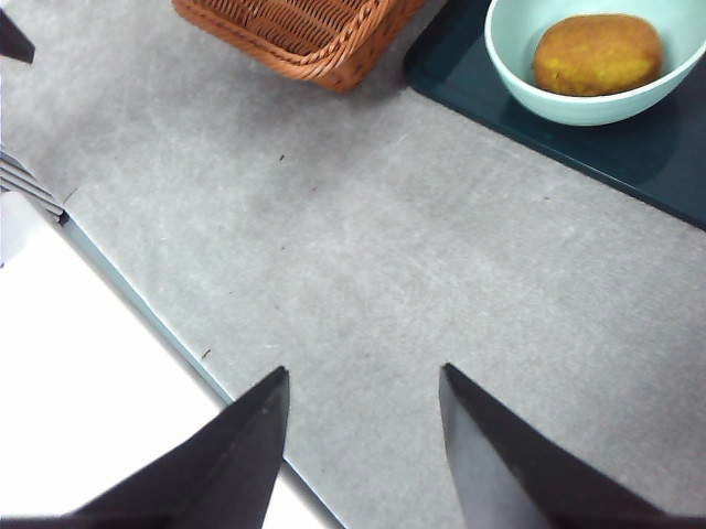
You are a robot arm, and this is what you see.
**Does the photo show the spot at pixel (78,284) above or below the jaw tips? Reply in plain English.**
The spot at pixel (78,284) appears above the jaw tips in the photo.

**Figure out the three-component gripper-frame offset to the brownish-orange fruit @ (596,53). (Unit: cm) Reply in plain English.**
Approximately 13.1 centimeters to the right, 8.0 centimeters up and 19.9 centimeters forward.

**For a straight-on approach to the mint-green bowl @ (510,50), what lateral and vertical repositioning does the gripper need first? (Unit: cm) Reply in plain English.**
9.2 centimeters to the right and 8.3 centimeters up, then it's aligned.

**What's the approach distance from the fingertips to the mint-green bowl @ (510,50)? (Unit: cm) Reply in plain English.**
Around 23.5 centimeters to go.

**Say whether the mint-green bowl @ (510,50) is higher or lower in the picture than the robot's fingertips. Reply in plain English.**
The mint-green bowl @ (510,50) is higher in the picture.

